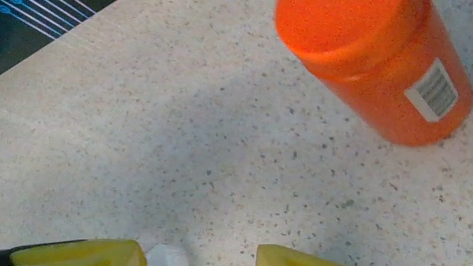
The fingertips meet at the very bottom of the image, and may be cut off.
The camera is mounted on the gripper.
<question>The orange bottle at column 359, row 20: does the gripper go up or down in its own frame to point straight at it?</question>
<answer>Up</answer>
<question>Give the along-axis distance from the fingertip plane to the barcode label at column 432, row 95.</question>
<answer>8.1 centimeters</answer>
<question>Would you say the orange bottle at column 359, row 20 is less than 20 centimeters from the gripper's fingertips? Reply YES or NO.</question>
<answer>YES</answer>
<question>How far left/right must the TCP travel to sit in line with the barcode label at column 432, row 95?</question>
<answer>Right 9.8 centimeters</answer>
